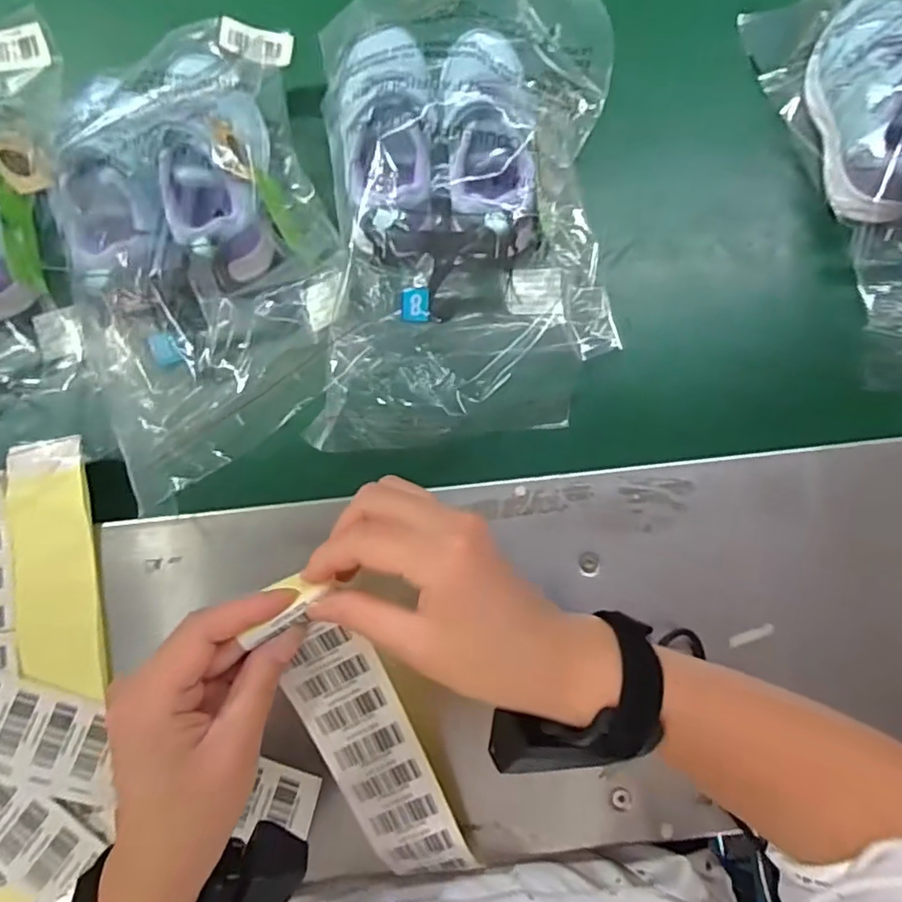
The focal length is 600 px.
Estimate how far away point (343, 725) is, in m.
0.31
